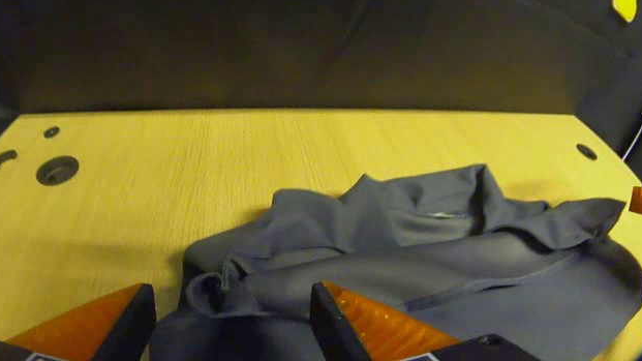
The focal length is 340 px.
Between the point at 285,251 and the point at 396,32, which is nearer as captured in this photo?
the point at 285,251

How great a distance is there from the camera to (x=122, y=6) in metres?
0.231

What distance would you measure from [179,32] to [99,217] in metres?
0.222

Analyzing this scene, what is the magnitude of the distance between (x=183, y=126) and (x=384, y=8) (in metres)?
0.277

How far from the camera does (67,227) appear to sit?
22.5cm

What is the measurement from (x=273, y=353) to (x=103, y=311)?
111 mm

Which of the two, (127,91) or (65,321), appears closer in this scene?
(65,321)

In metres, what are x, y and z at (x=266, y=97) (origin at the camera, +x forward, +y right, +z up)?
(0.391, -0.065, 0.115)

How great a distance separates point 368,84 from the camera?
0.398m

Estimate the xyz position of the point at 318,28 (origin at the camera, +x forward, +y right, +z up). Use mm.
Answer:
(310, 5, 176)

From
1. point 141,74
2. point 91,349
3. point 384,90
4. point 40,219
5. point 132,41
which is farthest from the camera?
point 384,90

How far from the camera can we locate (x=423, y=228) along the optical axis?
0.300m

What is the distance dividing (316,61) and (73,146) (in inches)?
12.11

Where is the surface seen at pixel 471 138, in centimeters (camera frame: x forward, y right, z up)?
(43.6, 21.9, 6.0)

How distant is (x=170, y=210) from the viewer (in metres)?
0.266

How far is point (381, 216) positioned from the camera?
289mm

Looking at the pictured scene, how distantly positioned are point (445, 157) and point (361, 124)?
0.387 ft

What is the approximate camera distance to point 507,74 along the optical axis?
41.9 cm

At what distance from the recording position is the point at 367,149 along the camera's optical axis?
1.259 feet

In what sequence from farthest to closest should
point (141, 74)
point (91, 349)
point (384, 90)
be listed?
point (384, 90) > point (141, 74) > point (91, 349)

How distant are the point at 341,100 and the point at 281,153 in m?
0.126

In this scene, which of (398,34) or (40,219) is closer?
(40,219)

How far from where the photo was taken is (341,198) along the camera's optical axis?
30.1 centimetres
